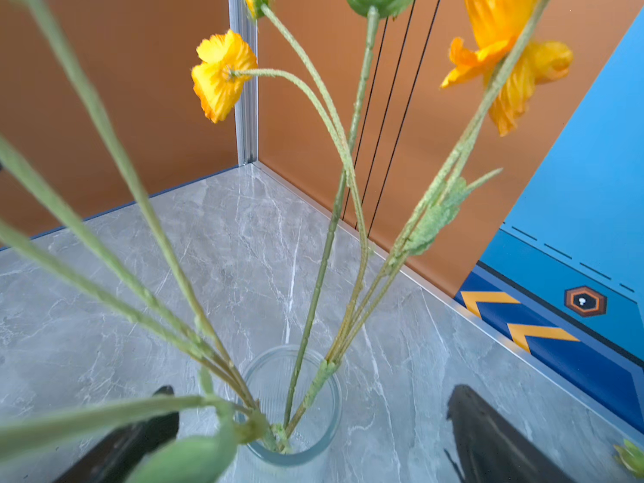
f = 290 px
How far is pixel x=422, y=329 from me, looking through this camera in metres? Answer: 0.475 m
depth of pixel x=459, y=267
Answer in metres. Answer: 0.524 m
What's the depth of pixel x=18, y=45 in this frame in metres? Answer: 0.409 m
